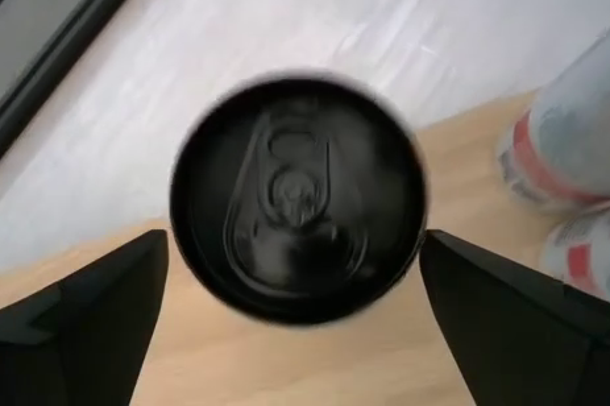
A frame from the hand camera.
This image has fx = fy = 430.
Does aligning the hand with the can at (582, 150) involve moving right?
Yep
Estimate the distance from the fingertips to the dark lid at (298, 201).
2.4 cm
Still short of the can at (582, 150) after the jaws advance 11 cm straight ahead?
Nope
